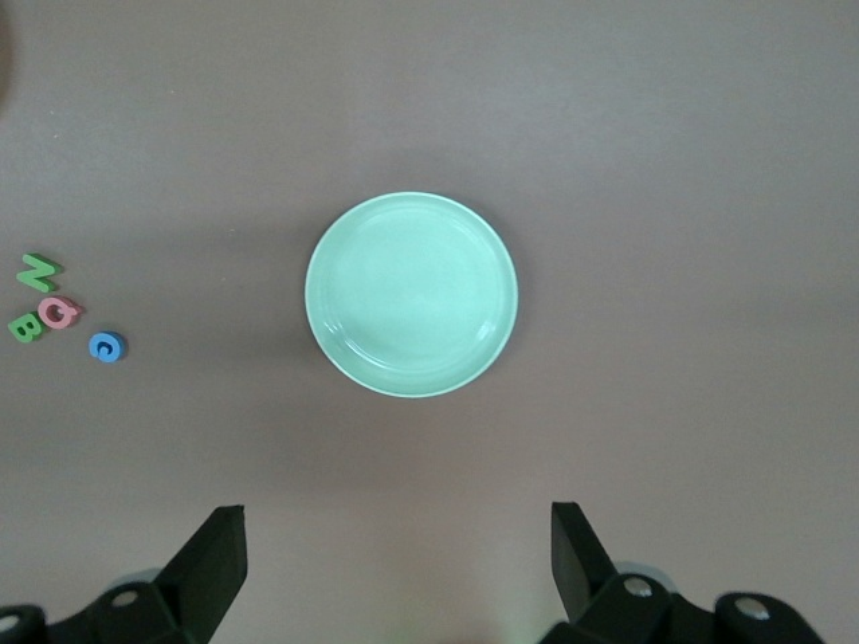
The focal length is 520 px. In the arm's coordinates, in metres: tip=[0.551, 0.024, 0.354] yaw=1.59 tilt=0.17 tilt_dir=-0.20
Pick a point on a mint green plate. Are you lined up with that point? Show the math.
Mint green plate: at (410, 289)
Where the gripper would land: (430, 285)
Offset right in the image ≈ -0.020 m
Offset up in the image ≈ -0.004 m
Image right, in the arm's axes = (cos(yaw), sin(yaw)) = (cos(1.59), sin(1.59)) = (-0.019, 1.000)
Image up, in the arm's axes = (-sin(yaw), cos(yaw)) = (-1.000, -0.019)
Move = offset right · image right + offset up · image up = -0.020 · (-0.019, 1.000) + (-0.004) · (-1.000, -0.019) = (0.004, -0.020) m
Target = tip + move = (0.551, 0.024) + (0.004, -0.020) = (0.555, 0.004) m
Length of the move = √(0.004² + (-0.020)²) = 0.02040 m
Lined up (within 0.02 m)? 0.02040 ≥ 0.02, so no
